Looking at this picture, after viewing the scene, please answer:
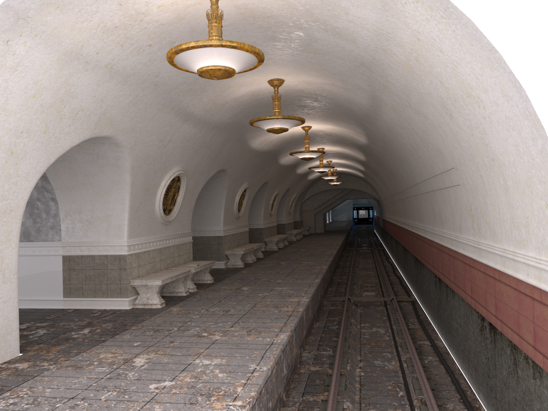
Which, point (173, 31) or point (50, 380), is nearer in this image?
point (50, 380)

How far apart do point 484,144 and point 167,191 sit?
267 inches

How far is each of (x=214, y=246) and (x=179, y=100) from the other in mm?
7240

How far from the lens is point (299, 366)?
8.20 m

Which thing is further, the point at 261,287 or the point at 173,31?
the point at 261,287

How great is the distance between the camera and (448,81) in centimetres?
464

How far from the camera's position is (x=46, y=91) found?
5.31 metres

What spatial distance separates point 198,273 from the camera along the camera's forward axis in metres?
11.4

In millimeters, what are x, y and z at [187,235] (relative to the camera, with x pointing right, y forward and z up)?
(-2079, 11414, -727)

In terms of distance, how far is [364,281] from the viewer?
1840 cm

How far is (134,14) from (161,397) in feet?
12.9

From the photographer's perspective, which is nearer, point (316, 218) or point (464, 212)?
point (464, 212)

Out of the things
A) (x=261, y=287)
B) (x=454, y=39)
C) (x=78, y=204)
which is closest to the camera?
(x=454, y=39)

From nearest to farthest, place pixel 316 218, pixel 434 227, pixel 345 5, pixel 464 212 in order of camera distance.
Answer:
pixel 345 5
pixel 464 212
pixel 434 227
pixel 316 218

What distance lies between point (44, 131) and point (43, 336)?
2958mm

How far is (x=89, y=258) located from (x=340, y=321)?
18.7 ft

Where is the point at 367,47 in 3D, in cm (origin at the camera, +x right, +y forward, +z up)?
(112, 564, 187)

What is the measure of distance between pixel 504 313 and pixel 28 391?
15.9 ft

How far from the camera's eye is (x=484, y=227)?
219 inches

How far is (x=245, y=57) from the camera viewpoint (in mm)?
4744

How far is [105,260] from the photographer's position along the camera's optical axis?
8.57m

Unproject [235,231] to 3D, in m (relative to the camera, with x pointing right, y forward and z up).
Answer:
(-1.29, 15.79, -0.88)

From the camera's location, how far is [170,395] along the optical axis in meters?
4.38
